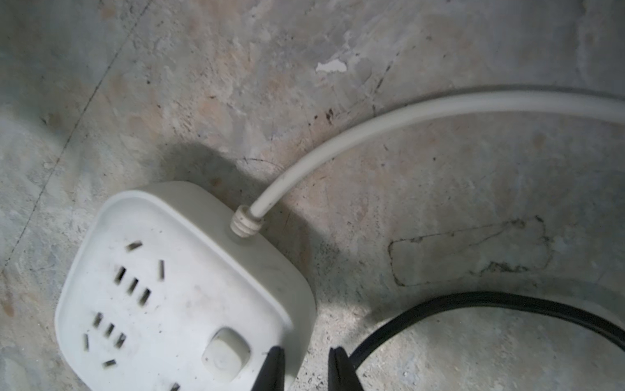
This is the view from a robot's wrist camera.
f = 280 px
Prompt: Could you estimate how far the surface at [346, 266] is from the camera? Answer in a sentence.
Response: Relative to the camera, the surface at [346, 266] sits at a depth of 0.119 m.

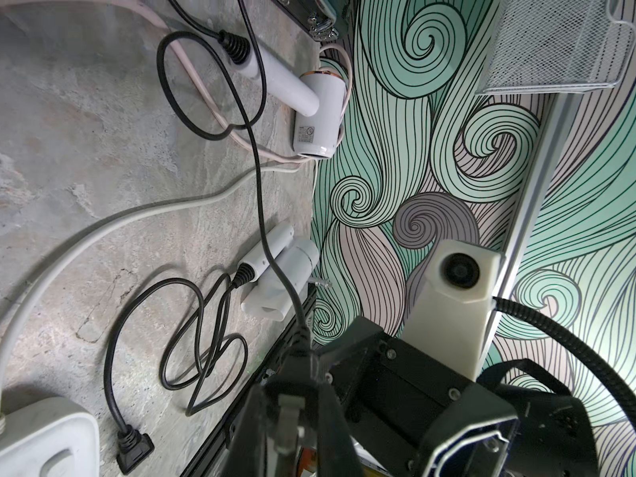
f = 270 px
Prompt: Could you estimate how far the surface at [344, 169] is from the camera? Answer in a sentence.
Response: Relative to the camera, the surface at [344, 169] sits at a depth of 0.638 m.

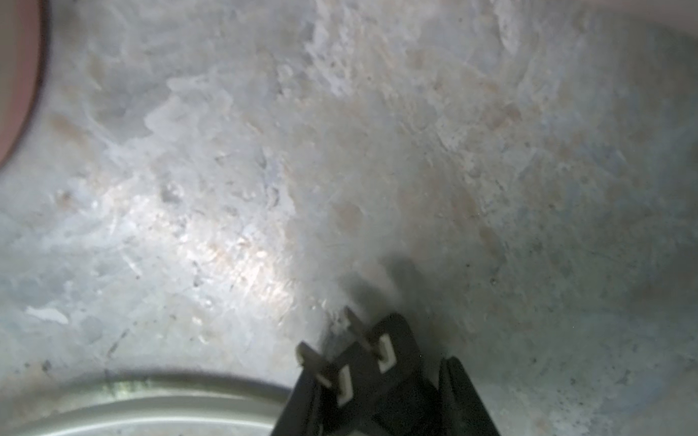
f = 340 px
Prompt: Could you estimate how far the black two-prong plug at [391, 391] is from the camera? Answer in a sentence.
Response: Relative to the camera, the black two-prong plug at [391, 391] sits at a depth of 0.082 m.

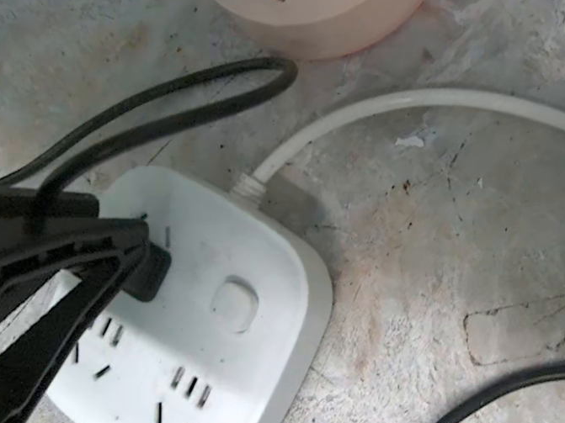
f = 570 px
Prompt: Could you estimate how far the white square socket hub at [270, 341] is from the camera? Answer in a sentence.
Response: Relative to the camera, the white square socket hub at [270, 341] sits at a depth of 0.202 m.

